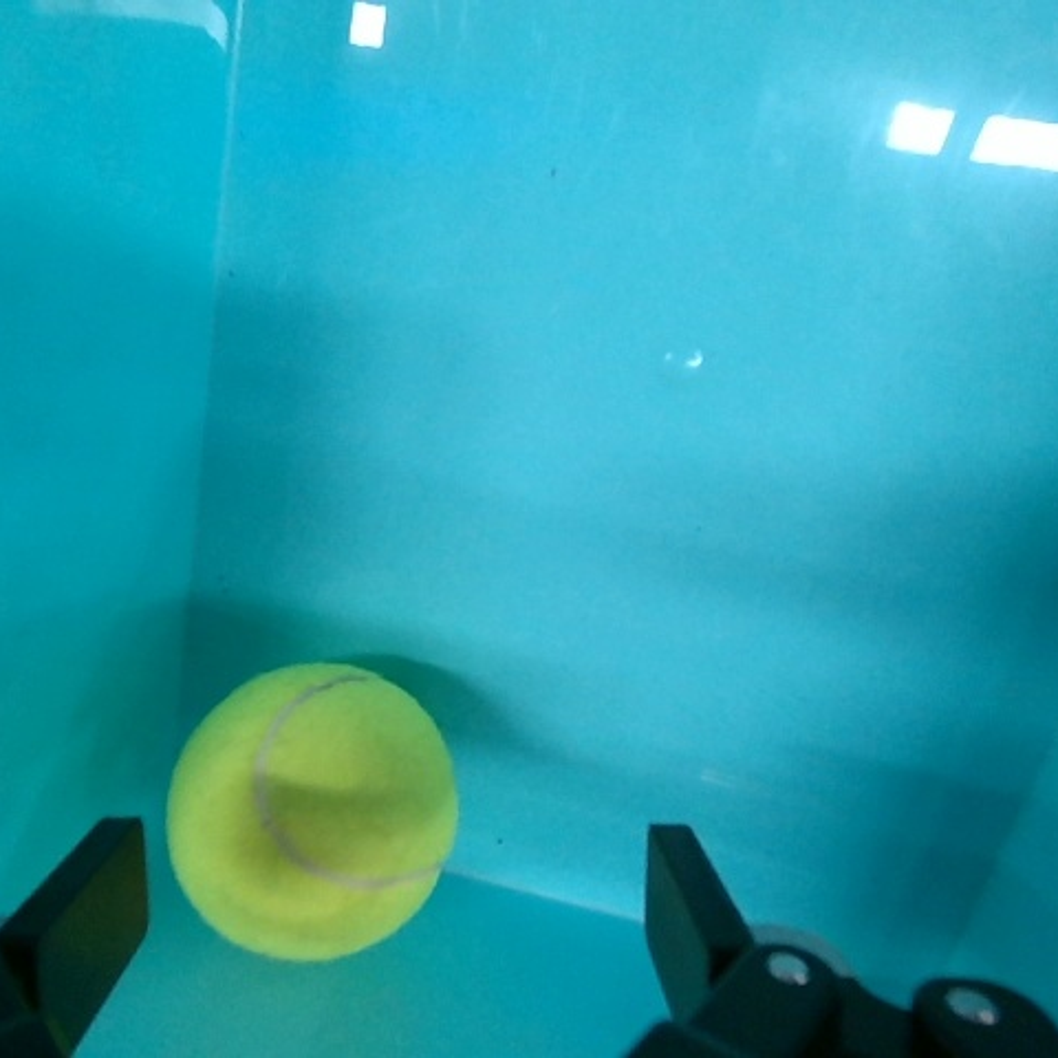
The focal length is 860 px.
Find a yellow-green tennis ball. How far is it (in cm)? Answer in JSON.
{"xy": [316, 810], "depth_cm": 17.2}
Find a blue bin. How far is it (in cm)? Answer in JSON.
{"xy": [631, 441], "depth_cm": 19.3}
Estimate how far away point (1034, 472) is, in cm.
18.3
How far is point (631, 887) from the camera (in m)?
0.232
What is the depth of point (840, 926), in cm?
22.5
